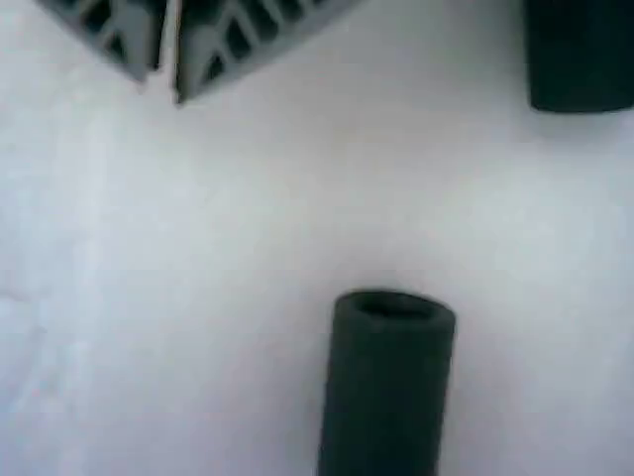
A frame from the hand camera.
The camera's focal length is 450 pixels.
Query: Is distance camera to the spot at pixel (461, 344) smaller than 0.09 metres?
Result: Nope.
